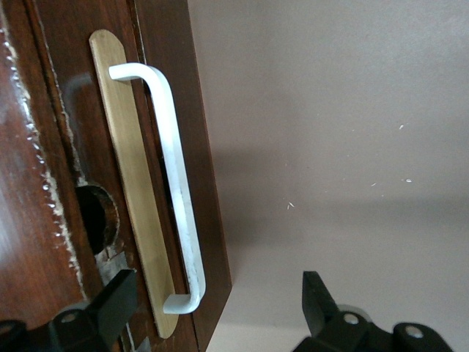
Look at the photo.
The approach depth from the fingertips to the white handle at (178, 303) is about 1.3 in.
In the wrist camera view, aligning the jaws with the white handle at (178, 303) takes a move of 1.2 in left and 1.1 in down.
